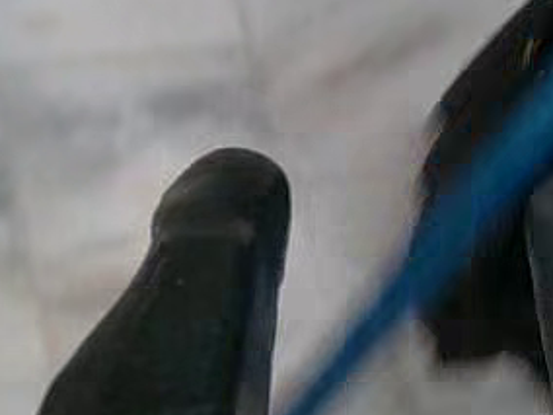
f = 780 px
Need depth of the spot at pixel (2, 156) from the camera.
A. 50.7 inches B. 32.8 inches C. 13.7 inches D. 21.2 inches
B
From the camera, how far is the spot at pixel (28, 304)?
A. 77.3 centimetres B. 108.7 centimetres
A
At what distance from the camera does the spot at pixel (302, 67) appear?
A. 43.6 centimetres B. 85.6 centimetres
B
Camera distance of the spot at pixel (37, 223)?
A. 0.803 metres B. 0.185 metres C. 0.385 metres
A
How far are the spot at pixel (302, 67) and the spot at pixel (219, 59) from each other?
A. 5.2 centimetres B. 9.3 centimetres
B
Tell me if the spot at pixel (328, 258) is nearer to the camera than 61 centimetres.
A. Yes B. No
B
